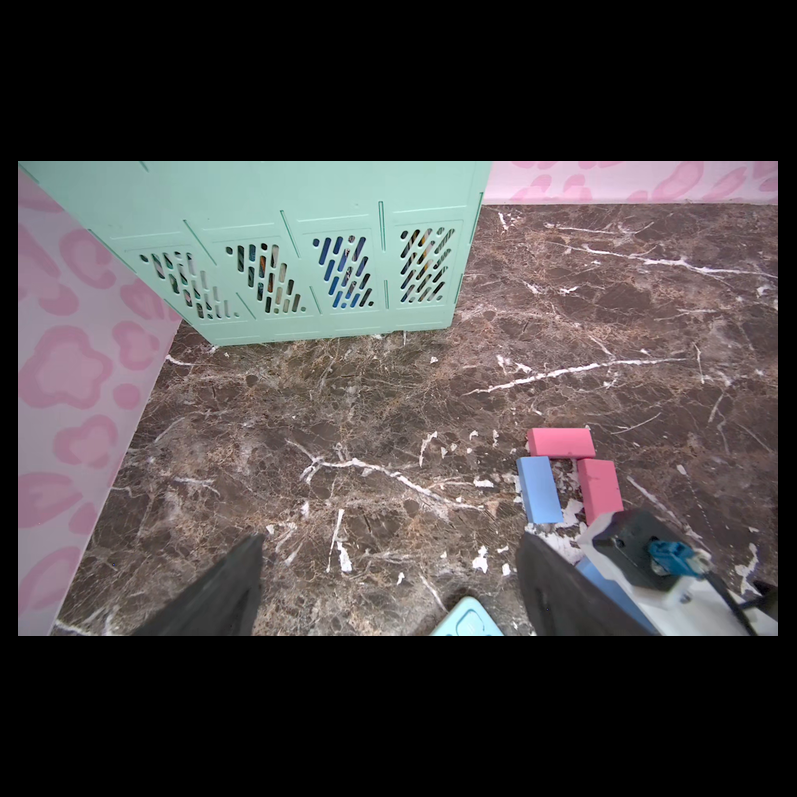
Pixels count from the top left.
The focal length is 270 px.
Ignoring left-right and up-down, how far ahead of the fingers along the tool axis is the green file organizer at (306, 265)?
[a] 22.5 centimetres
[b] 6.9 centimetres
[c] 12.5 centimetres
[a] 22.5 centimetres
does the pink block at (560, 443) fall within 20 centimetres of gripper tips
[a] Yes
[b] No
[b] No
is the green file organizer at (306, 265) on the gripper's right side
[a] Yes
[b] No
[b] No
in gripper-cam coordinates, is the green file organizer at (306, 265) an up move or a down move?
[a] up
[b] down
[a] up
